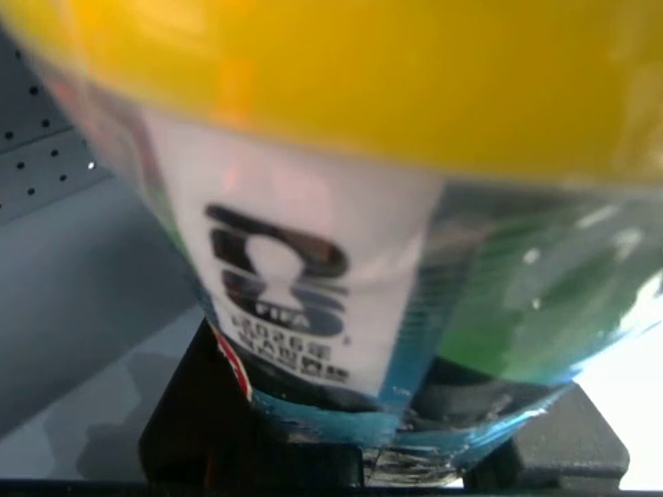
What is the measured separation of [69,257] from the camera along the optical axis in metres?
0.33

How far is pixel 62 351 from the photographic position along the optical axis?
0.28m

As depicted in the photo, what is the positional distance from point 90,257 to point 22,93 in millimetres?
116

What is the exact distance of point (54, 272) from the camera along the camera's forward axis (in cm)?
31.4

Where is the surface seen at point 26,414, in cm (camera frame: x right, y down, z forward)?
(-16.8, 9.2, 24.8)

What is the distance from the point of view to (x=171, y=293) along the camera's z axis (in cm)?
32.3

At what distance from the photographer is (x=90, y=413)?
0.26 meters

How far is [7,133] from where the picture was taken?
0.30m

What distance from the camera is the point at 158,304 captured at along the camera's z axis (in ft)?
1.03

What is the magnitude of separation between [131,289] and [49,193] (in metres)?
0.11

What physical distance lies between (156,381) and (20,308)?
0.10 m

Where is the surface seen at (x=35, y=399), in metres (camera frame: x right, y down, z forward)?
(-0.167, 0.086, 0.255)

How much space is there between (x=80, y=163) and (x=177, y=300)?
140mm

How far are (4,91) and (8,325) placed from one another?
0.15 meters

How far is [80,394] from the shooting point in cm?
26.2

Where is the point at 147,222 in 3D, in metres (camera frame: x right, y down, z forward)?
(-0.145, -0.021, 0.362)

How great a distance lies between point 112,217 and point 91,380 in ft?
0.46

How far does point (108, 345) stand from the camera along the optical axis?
286 mm
